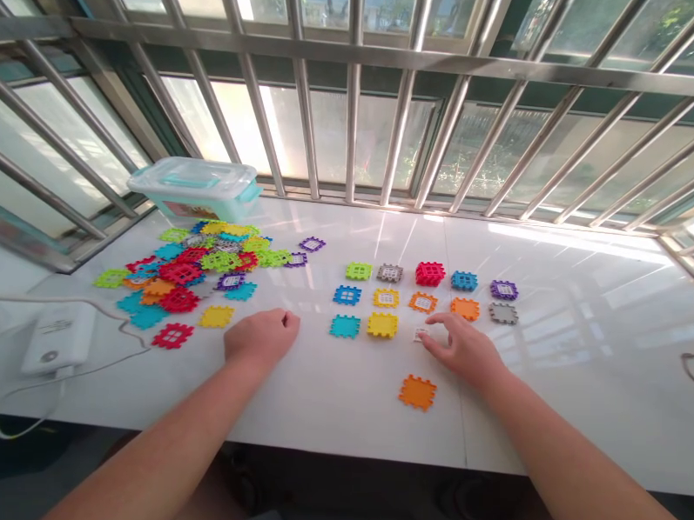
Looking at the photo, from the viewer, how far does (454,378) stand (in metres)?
0.441

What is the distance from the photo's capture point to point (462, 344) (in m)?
0.402

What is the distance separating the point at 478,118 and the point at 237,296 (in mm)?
706

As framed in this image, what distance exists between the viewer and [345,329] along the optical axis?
0.502 m

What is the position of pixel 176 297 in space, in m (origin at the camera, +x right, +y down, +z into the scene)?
(-0.316, 0.092, 0.543)

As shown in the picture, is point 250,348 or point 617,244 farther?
point 617,244

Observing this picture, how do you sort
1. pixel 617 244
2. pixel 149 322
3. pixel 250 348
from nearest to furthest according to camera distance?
pixel 250 348 < pixel 149 322 < pixel 617 244

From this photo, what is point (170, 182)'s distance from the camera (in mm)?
646

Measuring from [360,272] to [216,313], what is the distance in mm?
294

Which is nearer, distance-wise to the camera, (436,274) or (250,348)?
(250,348)

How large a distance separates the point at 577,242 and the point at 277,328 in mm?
893

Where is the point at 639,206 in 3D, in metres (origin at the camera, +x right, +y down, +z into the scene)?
(0.834, -0.202, 0.683)

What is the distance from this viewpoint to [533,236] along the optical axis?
749 millimetres

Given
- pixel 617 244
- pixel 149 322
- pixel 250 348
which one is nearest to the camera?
pixel 250 348

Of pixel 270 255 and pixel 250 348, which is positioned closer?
pixel 250 348

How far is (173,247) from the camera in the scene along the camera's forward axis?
63.7 cm

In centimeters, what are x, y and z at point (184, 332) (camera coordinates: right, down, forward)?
(-28.1, 16.7, 51.1)

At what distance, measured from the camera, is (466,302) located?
53.0 cm

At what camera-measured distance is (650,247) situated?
700 mm

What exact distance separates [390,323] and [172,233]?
589 mm

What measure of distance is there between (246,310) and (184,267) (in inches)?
7.25

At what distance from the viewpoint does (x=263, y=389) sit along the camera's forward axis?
16.87 inches

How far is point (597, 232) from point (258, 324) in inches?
38.10
